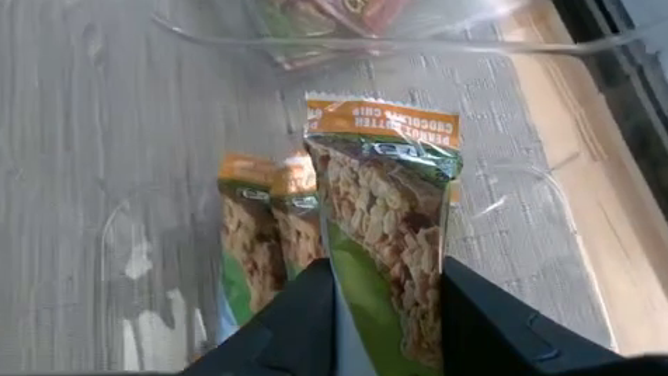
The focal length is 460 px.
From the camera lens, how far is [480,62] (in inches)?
10.39

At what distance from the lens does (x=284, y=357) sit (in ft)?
0.203

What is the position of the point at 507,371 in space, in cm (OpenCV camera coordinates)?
(2.4, 2.5, 6.2)

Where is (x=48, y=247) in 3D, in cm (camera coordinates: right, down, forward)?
(-11.3, 2.4, 17.9)

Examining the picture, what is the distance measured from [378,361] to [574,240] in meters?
0.188

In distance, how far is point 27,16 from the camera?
213mm

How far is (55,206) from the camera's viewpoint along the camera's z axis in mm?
185

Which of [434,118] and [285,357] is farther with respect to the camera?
[434,118]

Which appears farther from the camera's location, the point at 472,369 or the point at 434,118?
the point at 434,118

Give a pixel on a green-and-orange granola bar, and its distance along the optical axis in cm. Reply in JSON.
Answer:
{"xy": [383, 211], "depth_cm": 9.0}

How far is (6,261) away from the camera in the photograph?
17.4 cm

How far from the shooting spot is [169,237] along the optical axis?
0.190m

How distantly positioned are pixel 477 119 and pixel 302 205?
0.403ft

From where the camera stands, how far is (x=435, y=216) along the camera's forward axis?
90 millimetres

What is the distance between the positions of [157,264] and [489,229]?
15.5 centimetres

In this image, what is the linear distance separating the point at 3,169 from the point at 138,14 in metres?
0.095

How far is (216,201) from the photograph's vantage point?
201 mm

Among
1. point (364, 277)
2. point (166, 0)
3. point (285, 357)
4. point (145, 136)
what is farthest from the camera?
point (166, 0)
